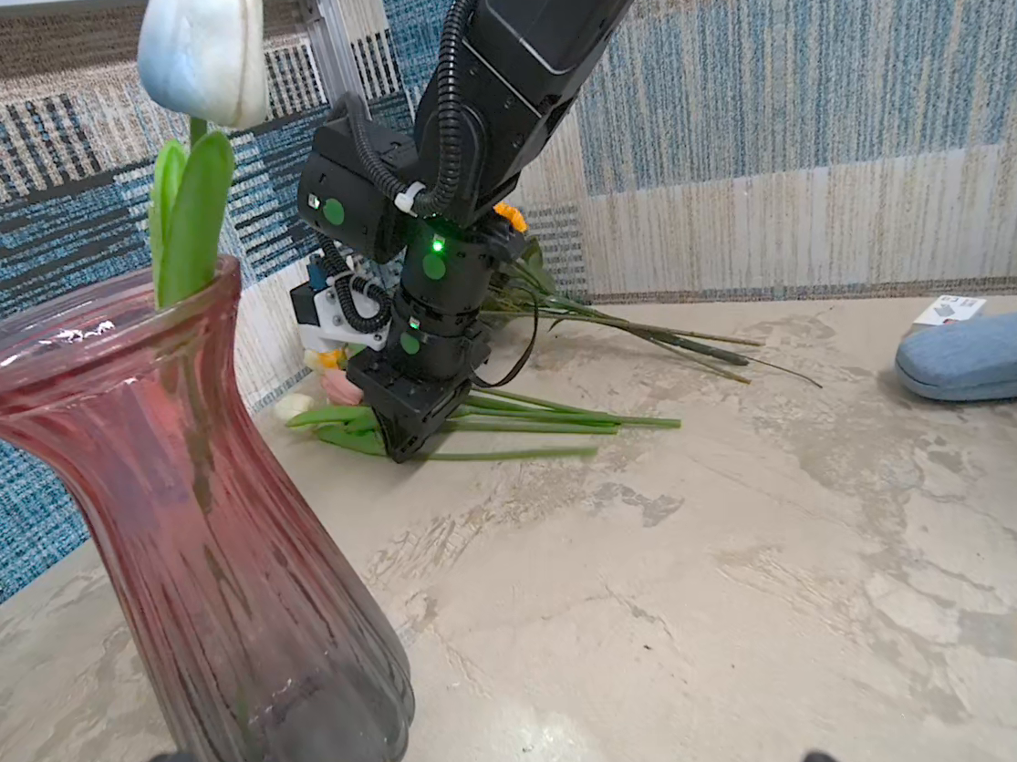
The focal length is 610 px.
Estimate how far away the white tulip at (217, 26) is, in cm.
14.5
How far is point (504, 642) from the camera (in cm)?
33.2
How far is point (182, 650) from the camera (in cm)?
22.1
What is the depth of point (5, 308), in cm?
51.1
